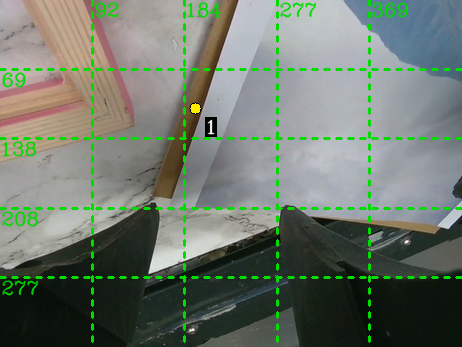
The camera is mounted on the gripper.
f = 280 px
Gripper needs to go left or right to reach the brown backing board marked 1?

left

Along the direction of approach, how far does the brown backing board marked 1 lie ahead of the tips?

About 33 mm along the axis.

